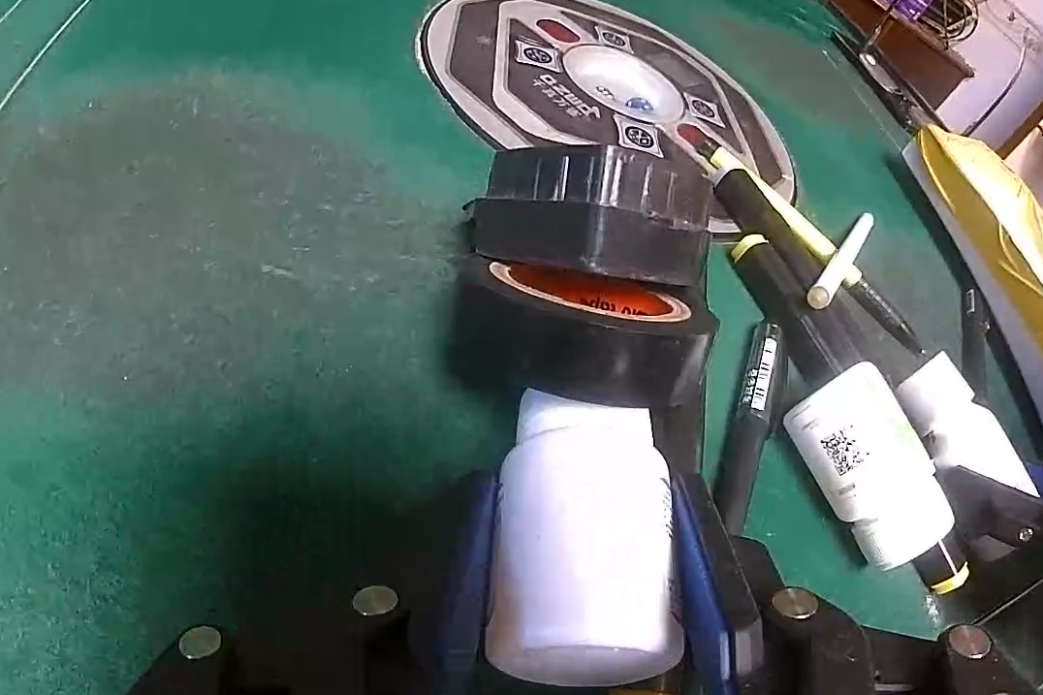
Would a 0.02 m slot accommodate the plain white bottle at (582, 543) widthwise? No.
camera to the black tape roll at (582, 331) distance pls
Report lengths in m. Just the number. 0.108
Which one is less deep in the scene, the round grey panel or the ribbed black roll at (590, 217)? ribbed black roll
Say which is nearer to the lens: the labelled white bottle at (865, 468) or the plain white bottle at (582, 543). plain white bottle
